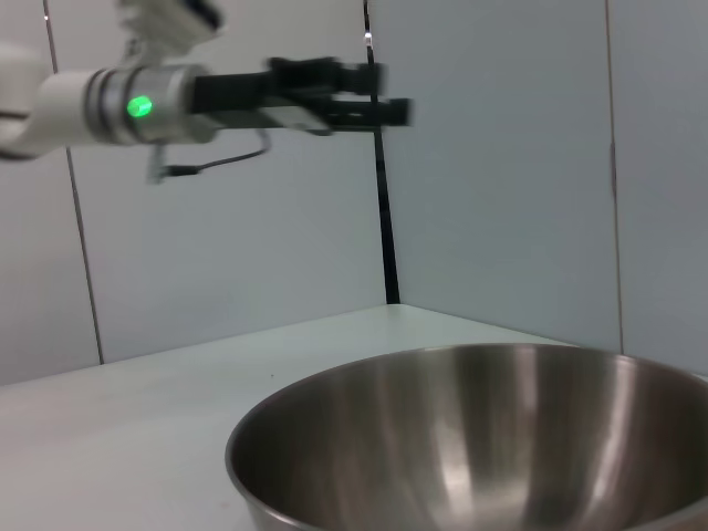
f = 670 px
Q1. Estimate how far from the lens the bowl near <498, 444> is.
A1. The bowl near <498, 444> lies at roughly 15.3 inches from the camera.

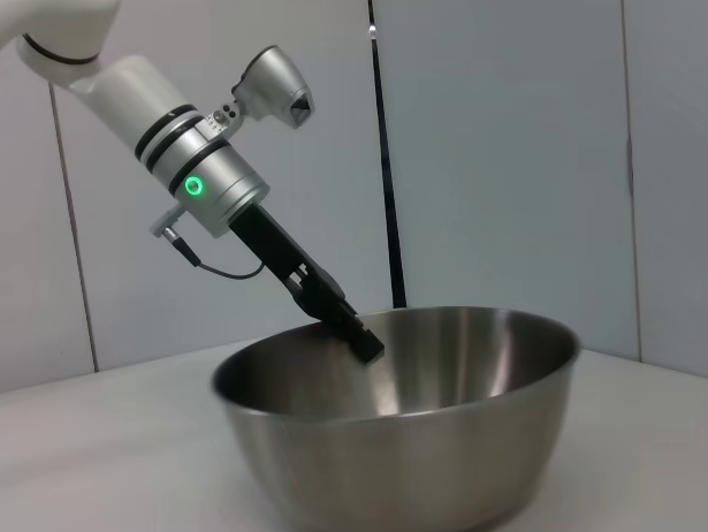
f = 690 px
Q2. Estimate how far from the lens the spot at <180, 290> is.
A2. The spot at <180, 290> lies at roughly 34.1 inches from the camera.

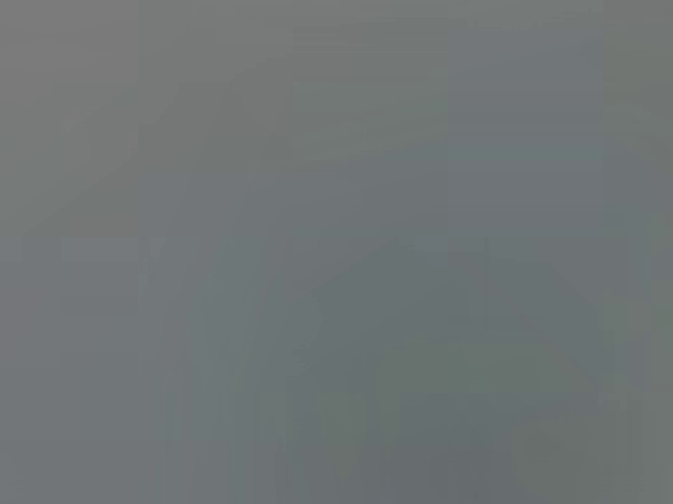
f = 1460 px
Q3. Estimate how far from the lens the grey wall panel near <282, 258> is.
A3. The grey wall panel near <282, 258> lies at roughly 15.8 inches from the camera.

